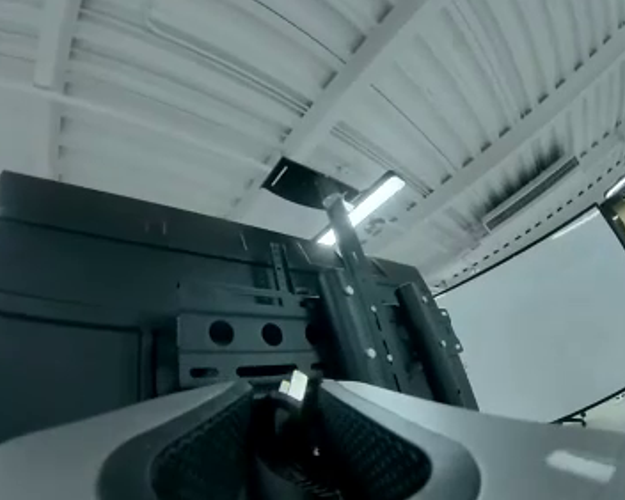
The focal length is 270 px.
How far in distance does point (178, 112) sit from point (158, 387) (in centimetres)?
166.1

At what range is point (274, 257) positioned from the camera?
0.479 metres

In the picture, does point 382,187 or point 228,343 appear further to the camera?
point 382,187

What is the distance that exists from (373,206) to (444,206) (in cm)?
120.0

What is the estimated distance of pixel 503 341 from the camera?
4.124 feet

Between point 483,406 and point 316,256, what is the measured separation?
1.333 metres

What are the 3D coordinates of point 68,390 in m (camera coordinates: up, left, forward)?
(-0.157, 0.261, 0.202)

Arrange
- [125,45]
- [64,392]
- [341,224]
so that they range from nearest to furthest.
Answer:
1. [64,392]
2. [341,224]
3. [125,45]

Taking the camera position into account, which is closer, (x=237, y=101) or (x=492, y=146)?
(x=237, y=101)

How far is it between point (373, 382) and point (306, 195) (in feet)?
1.693

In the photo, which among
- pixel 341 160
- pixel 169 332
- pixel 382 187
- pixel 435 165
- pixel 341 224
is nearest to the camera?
pixel 169 332

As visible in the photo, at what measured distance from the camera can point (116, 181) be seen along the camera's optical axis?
1677mm

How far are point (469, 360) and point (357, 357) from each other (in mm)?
1376

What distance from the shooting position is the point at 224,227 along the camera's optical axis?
1.697 feet

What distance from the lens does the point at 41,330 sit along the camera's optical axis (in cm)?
21.3

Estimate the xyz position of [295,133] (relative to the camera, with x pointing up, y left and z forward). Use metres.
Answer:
(0.784, 0.103, 1.720)

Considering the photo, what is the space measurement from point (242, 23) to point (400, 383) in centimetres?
162.5

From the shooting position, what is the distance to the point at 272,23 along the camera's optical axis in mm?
1148

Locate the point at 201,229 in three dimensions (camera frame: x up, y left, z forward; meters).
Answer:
(0.039, 0.206, 0.471)

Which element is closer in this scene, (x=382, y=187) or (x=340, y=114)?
(x=340, y=114)

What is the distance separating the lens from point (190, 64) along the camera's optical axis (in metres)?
1.202

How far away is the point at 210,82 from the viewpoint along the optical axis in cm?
132.6

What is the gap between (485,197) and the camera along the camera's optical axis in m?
3.081
